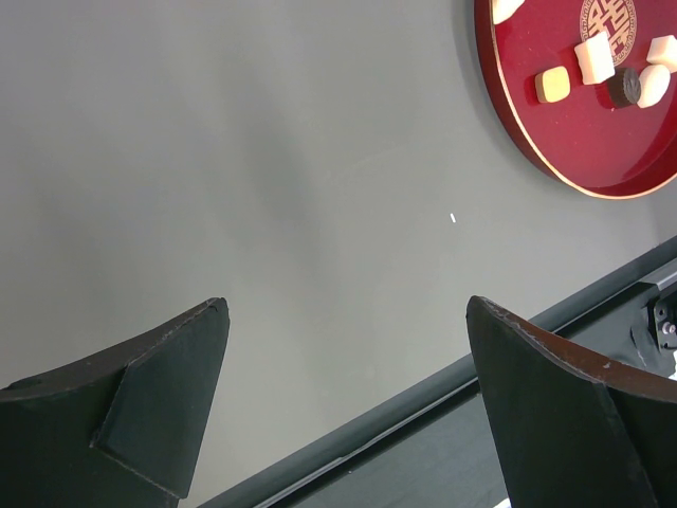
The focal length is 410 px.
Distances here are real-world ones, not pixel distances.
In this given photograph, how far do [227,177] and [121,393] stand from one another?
0.652ft

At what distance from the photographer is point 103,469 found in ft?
0.245

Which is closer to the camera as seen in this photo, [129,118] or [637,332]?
[129,118]

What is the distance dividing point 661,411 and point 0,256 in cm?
28.6

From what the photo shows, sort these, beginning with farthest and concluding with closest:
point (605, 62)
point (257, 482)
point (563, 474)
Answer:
1. point (605, 62)
2. point (257, 482)
3. point (563, 474)

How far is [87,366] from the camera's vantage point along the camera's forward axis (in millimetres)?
85

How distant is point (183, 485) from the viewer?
0.362 feet

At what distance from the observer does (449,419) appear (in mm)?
357

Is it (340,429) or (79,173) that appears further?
(340,429)

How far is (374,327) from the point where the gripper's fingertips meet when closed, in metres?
0.174

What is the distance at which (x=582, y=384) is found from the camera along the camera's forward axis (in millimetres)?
75

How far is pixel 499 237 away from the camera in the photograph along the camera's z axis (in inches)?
13.81

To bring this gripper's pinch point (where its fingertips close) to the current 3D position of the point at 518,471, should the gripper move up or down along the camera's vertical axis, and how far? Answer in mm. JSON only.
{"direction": "down", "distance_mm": 36}

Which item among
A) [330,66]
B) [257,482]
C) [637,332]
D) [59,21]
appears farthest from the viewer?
[637,332]

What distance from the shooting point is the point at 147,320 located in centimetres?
25.6

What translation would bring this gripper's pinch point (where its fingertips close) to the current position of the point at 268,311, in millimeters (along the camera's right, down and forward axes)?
(-53, 20, 135)

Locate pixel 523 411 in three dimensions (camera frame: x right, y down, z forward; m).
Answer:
(0.044, 0.039, 0.101)

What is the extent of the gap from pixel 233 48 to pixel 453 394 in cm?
32.1

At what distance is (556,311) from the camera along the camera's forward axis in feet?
1.309

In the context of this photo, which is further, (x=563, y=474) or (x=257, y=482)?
(x=257, y=482)

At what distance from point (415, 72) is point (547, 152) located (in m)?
0.142

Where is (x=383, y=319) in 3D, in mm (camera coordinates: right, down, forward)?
(30, 50, 319)

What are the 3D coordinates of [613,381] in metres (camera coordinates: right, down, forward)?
(0.048, 0.023, 0.073)

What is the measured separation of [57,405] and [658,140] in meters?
0.511

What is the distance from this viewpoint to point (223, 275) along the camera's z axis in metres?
0.269

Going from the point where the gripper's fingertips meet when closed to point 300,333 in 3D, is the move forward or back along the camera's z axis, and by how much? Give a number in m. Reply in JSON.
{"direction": "forward", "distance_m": 0.146}

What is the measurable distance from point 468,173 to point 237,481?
28.9 centimetres
